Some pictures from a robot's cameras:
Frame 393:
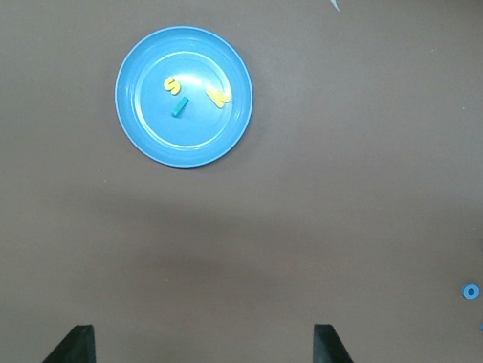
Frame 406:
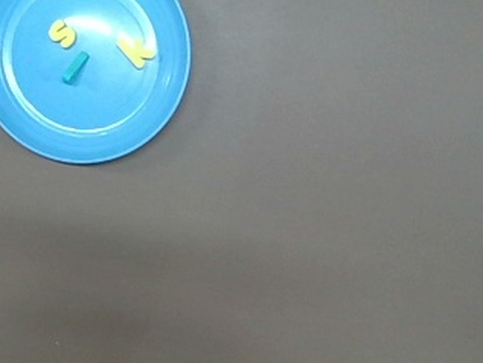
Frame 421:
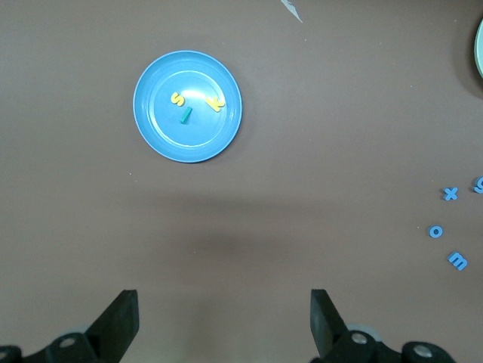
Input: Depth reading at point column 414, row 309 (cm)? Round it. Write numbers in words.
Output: sixty-two centimetres
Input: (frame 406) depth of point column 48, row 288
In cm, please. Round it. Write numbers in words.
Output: fifty-seven centimetres
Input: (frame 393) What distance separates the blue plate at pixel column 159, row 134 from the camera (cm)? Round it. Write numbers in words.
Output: fifty-five centimetres
